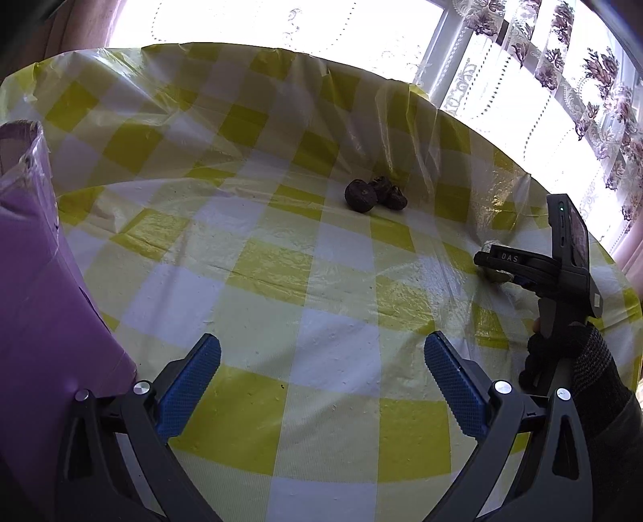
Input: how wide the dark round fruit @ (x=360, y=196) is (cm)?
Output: 4.0 centimetres
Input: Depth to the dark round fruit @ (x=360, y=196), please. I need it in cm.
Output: 28.3 centimetres
